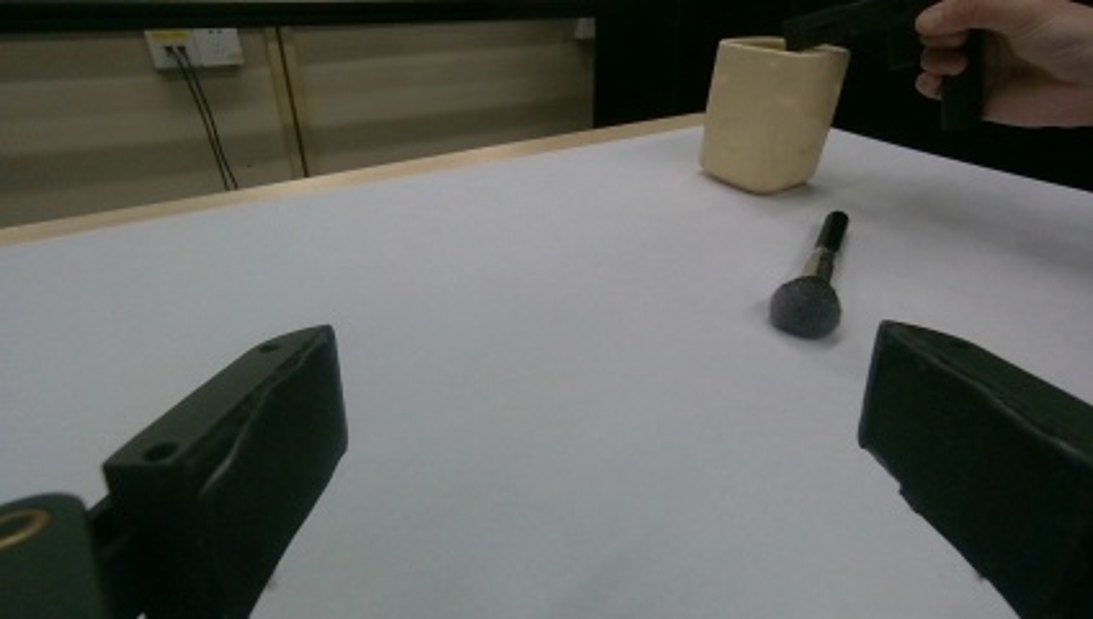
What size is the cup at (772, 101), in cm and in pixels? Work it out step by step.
Real size ≈ 10.9 cm
Edge pixels: (752, 192), (785, 46)
Apparent size = sqrt((785 - 752)^2 + (192 - 46)^2) = 150 px
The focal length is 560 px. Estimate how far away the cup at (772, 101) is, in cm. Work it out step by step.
Distance from the camera = focal length * real size / apparent size = 560 * 10.9 / 150 = 40.7 cm
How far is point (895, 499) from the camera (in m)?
0.204
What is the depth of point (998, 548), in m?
0.069
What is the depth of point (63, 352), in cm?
25.8
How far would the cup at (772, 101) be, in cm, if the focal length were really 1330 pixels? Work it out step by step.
Distance from the camera = focal length * real size / apparent size = 1330 * 10.9 / 150 = 96.6 cm
